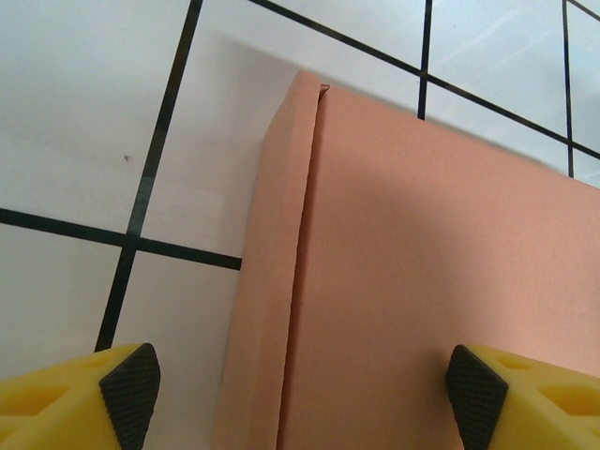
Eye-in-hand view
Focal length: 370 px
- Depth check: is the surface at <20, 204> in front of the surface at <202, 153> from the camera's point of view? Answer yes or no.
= Yes
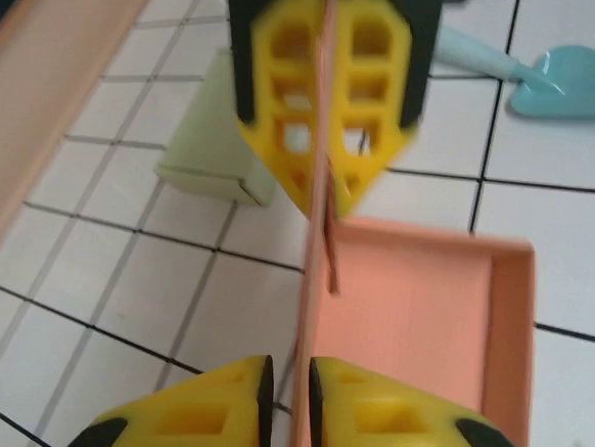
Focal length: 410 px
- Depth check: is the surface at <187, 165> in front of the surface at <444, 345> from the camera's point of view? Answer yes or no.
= No
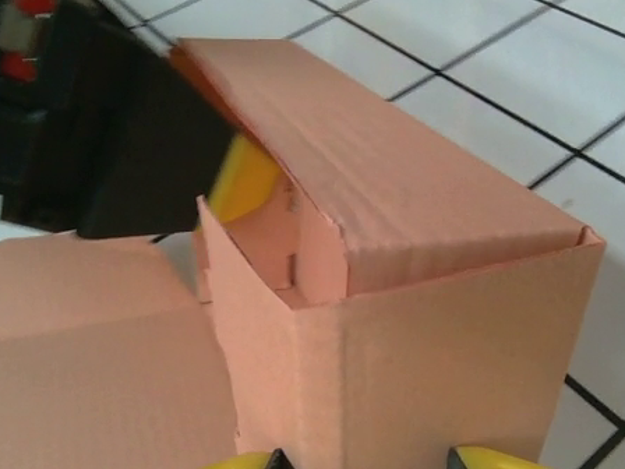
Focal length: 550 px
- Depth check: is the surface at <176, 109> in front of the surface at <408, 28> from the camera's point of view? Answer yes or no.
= Yes
